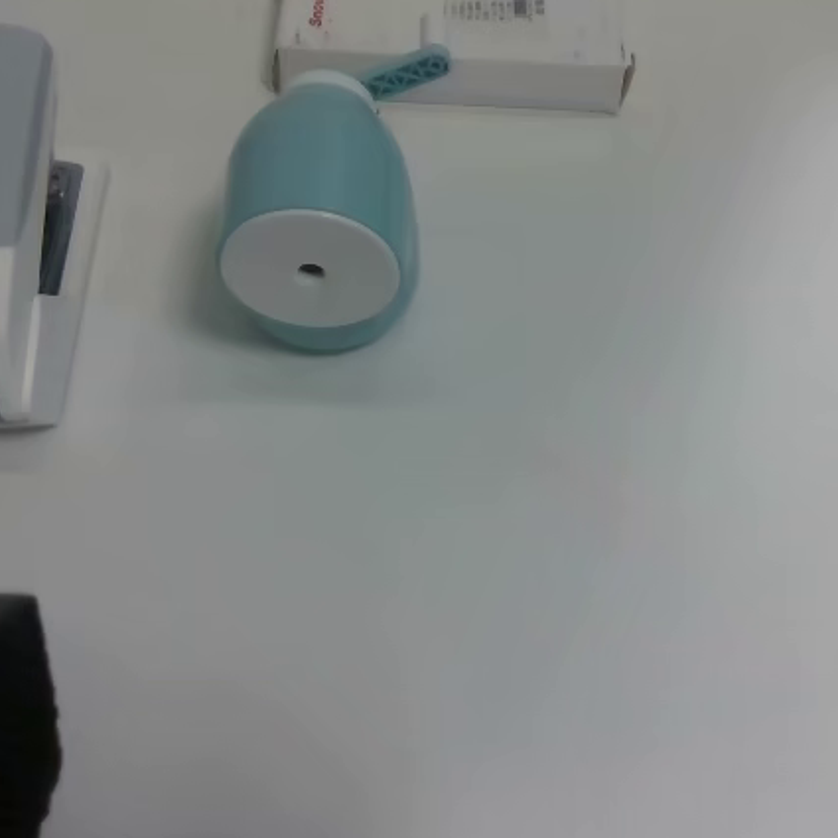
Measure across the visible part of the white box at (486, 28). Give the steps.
Real size ≈ 14.8 cm
Edge pixels: (279, 19), (621, 34)
Apparent size = √((621 - 279)² + (34 - 19)²) = 342 px
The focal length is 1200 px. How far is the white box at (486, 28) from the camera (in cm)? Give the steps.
Distance from the camera = focal length × real size / apparent size = 1200 × 14.8 / 342 = 51.9 cm
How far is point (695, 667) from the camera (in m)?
0.397
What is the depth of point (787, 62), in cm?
58.3
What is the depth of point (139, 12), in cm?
55.7
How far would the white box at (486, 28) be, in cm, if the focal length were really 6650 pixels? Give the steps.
Distance from the camera = focal length × real size / apparent size = 6650 × 14.8 / 342 = 287.8 cm
